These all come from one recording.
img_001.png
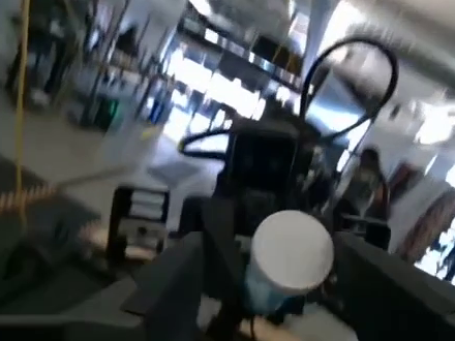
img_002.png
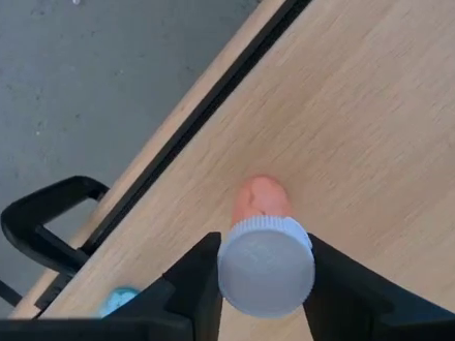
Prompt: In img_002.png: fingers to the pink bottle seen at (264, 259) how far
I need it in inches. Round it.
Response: About 1 inch.

